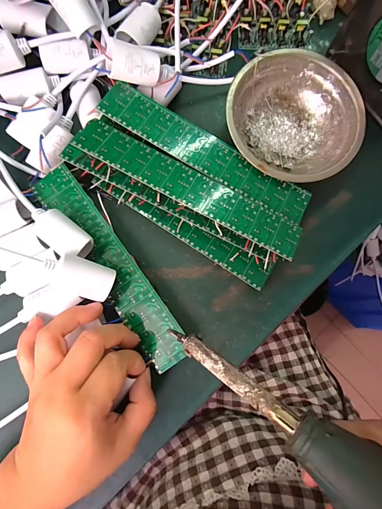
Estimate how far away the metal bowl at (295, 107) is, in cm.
28.3
